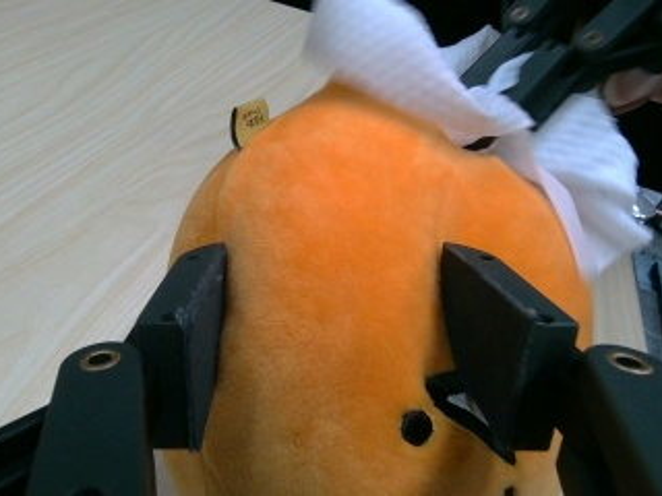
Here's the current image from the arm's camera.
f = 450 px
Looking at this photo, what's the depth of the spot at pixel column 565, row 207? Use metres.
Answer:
0.125
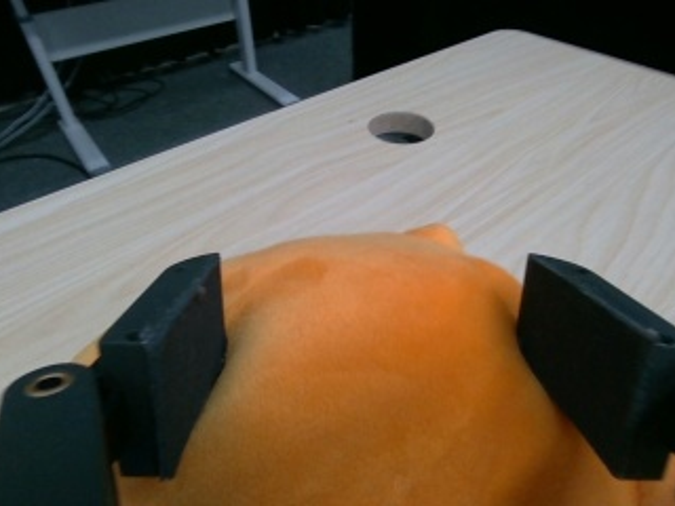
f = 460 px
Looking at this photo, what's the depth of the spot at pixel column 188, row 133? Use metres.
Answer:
1.654
